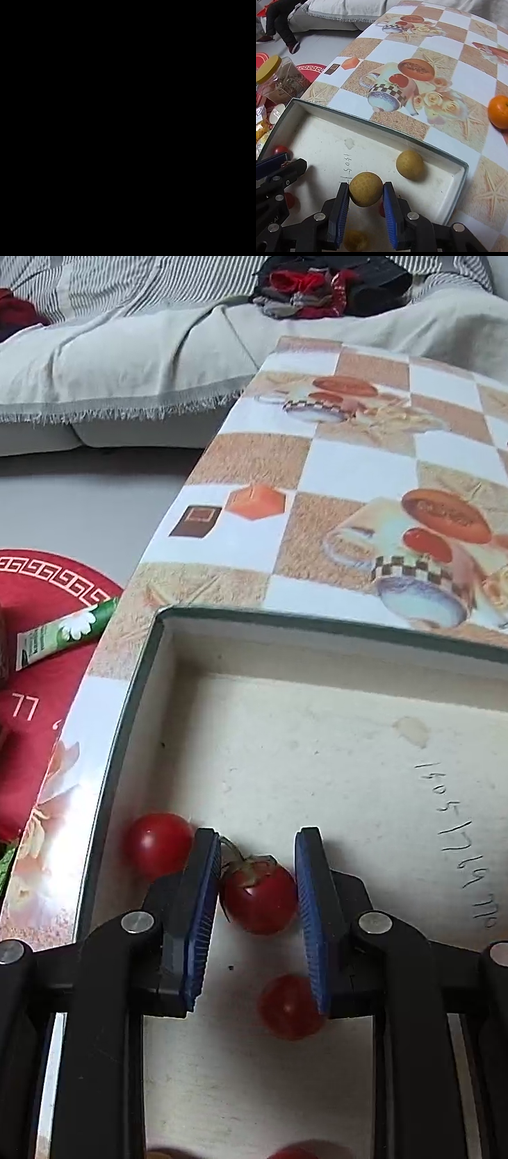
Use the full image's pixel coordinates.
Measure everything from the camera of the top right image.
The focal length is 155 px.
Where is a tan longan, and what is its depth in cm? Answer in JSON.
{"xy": [366, 189], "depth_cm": 10.7}
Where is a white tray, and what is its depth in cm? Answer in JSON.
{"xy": [457, 178], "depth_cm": 11.9}
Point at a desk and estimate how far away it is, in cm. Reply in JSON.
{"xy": [481, 59], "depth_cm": 16.0}
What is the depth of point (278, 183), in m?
0.114
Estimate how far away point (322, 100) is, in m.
0.208
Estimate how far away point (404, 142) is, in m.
0.131
